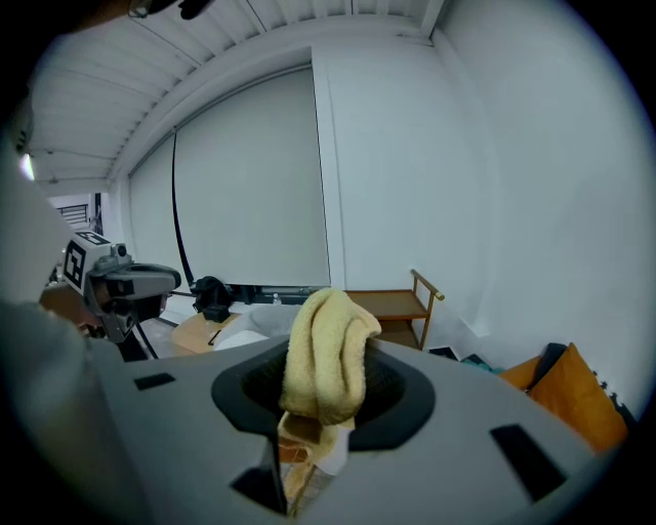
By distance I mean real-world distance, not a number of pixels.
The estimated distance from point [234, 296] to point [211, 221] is 0.820 meters.
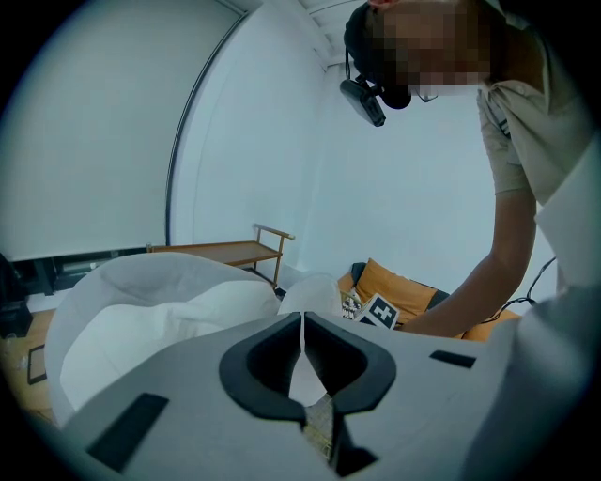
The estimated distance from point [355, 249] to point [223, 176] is 1.172 meters.
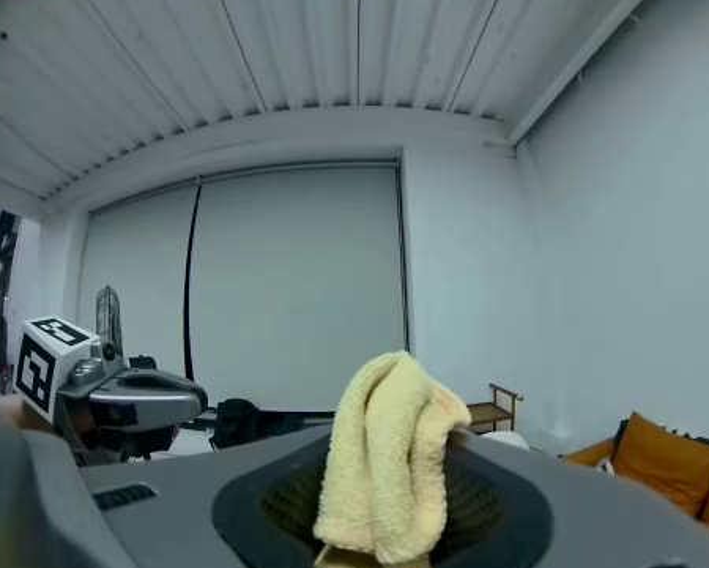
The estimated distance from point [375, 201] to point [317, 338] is 1.187 meters.
